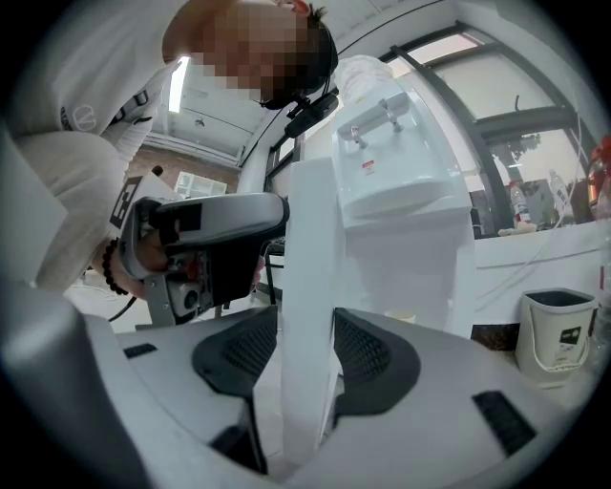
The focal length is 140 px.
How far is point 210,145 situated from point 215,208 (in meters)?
3.794

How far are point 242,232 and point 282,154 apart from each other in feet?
8.882

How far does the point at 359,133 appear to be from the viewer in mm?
366

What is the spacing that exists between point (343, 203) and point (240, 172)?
3482 millimetres

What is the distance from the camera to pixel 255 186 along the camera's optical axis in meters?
2.223

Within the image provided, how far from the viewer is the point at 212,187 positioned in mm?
2438

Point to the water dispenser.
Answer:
[402, 190]

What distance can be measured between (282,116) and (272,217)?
264.5cm

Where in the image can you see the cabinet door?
[310, 286]

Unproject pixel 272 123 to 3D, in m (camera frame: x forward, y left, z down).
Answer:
(1.980, 0.620, -1.914)

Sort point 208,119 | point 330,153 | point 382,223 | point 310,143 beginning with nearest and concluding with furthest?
point 382,223
point 330,153
point 310,143
point 208,119

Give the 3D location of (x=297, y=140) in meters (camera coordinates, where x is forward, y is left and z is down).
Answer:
(1.757, 0.171, -1.348)

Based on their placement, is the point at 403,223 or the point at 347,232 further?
the point at 347,232

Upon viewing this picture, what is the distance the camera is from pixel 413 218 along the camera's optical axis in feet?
0.749

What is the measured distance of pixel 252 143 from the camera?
2.422 meters

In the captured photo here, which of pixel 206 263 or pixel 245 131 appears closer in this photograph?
pixel 206 263

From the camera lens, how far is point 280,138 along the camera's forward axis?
2288mm

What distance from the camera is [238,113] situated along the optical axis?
6.121ft

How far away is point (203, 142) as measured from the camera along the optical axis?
2.353m
